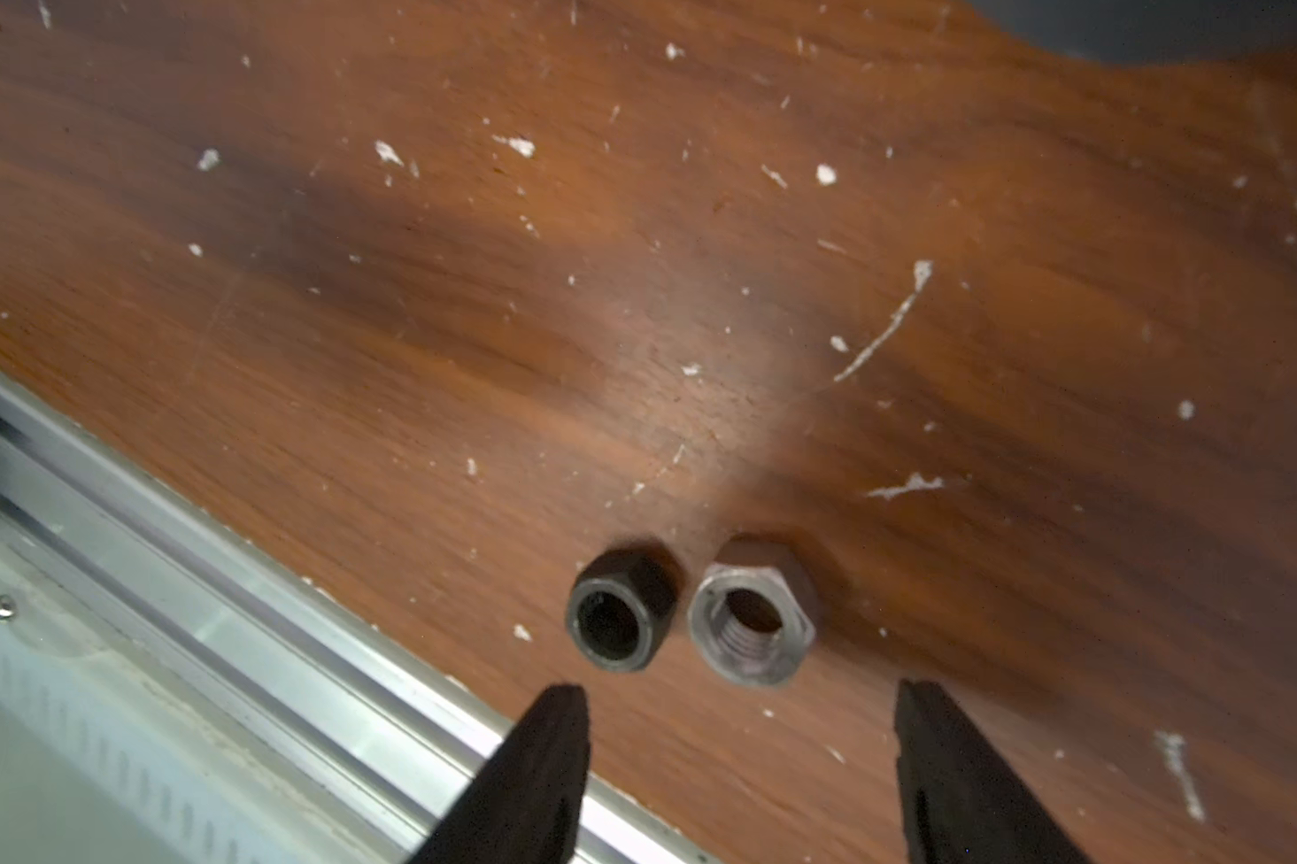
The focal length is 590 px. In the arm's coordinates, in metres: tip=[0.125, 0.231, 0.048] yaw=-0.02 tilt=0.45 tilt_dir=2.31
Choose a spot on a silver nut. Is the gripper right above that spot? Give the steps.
Silver nut: at (748, 624)
Spot straight below the gripper: (784, 642)
Gap right in the picture ≈ -0.009 m
Gap up in the picture ≈ -0.001 m
Picture right, in the arm's axes = (cos(yaw), sin(yaw)) = (cos(-0.02), sin(-0.02)) = (1.000, -0.020)
Picture up, in the arm's axes = (-sin(yaw), cos(yaw)) = (0.020, 1.000)
Move = gap right * picture right + gap up * picture up = -0.009 * (1.000, -0.020) + (-0.001) * (0.020, 1.000) = (-0.009, -0.001) m
Goal = tip + move = (0.125, 0.231) + (-0.009, -0.001) = (0.116, 0.230) m
Length of the move = sqrt((-0.009)^2 + (-0.001)^2) = 0.009 m
Lined up (within 0.02 m)? 0.009 < 0.02, so yes
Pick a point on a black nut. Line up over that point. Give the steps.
Black nut: at (621, 620)
Spot straight below the gripper: (784, 642)
Gap right in the picture ≈ -0.038 m
Gap up in the picture ≈ -0.004 m
Picture right, in the arm's axes = (cos(yaw), sin(yaw)) = (cos(-0.02), sin(-0.02)) = (1.000, -0.020)
Picture up, in the arm's axes = (-sin(yaw), cos(yaw)) = (0.020, 1.000)
Move = gap right * picture right + gap up * picture up = -0.038 * (1.000, -0.020) + (-0.004) * (0.020, 1.000) = (-0.038, -0.003) m
Goal = tip + move = (0.125, 0.231) + (-0.038, -0.003) = (0.087, 0.228) m
Length of the move = sqrt((-0.038)^2 + (-0.003)^2) = 0.038 m
Lined up to begin with (within 0.02 m)? 0.038 >= 0.02, so no
